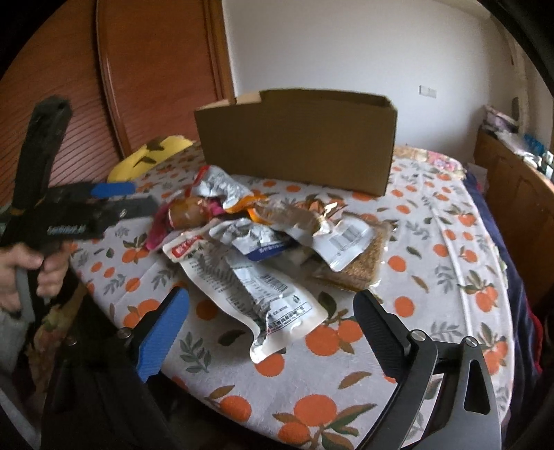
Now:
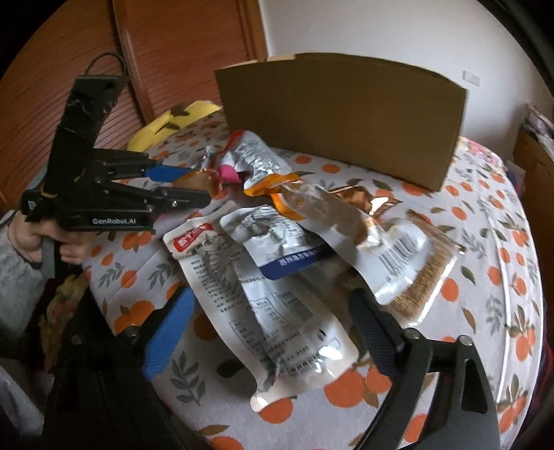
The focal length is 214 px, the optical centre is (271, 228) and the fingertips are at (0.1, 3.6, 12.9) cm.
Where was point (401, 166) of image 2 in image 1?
[349, 180]
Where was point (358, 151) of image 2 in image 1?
[314, 172]
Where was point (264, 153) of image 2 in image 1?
[232, 181]
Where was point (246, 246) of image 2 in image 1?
[233, 243]
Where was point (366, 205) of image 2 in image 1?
[320, 210]
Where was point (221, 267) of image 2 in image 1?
[214, 262]
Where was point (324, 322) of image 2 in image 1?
[297, 291]
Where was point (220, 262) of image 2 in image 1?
[213, 259]
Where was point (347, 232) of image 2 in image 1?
[305, 228]
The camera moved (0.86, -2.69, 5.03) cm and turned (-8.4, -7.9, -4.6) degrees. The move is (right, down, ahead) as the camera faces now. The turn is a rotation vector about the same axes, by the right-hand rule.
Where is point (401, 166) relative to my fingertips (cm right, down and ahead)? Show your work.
Same point in image 1: (349, 180)
Lens distortion: too large to triangulate
Estimated depth ≈ 19.3 cm
Right of the camera ≈ 14.0 cm
Down from the camera ≈ -6.7 cm
From the fingertips = (right, down, depth) - fingertips = (14.0, -6.7, 19.3) - (0.1, 3.6, 12.9) = (13.9, -10.3, 6.4) cm
Between the fingers? no
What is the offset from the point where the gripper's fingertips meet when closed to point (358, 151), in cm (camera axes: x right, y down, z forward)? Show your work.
Same point in image 1: (314, 172)
Lens distortion: too large to triangulate
Estimated depth ≈ 21.4 cm
Right of the camera ≈ 9.7 cm
Down from the camera ≈ -8.6 cm
From the fingertips = (right, down, depth) - fingertips = (9.7, -8.6, 21.4) - (0.1, 3.6, 12.9) = (9.6, -12.2, 8.5) cm
Between the fingers? no
